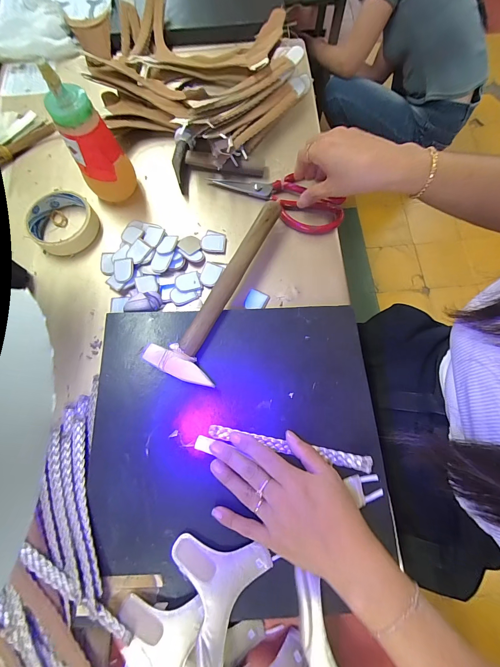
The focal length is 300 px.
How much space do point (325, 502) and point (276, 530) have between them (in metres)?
0.051

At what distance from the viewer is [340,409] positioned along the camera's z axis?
32.5cm

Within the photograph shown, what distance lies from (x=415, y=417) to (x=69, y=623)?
40.0cm

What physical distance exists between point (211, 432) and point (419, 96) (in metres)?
1.254

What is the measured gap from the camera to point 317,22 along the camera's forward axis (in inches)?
46.14

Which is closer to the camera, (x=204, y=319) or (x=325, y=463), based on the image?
(x=325, y=463)

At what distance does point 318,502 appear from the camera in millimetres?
264

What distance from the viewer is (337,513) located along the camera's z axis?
262mm

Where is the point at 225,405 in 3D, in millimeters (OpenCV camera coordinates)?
(-27, 79, 330)

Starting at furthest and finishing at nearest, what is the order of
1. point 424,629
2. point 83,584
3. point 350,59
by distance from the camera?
point 350,59 → point 83,584 → point 424,629

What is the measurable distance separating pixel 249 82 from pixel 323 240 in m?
0.244

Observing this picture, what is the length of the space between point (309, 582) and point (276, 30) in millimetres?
700

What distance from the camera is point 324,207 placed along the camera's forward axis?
419 millimetres

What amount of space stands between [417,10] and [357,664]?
1.370 m

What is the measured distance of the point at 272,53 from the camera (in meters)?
0.436

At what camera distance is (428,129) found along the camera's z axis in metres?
1.010

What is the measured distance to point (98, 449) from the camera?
314mm

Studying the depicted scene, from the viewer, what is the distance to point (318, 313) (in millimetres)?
359

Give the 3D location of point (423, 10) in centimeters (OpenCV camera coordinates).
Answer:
(47.7, -89.1, 82.2)

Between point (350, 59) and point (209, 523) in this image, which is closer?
point (209, 523)

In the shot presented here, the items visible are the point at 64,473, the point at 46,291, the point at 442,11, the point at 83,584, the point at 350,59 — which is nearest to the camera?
the point at 83,584

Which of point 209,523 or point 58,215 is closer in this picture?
point 209,523

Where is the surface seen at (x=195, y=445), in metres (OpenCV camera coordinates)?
(-0.057, 0.117, 0.313)
